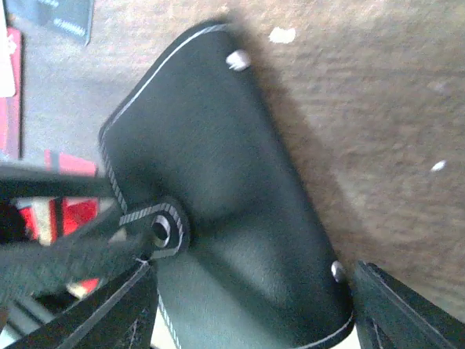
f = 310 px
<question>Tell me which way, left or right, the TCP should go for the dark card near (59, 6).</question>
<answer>left</answer>
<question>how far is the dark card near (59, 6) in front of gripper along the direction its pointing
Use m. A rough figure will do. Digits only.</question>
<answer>0.11</answer>
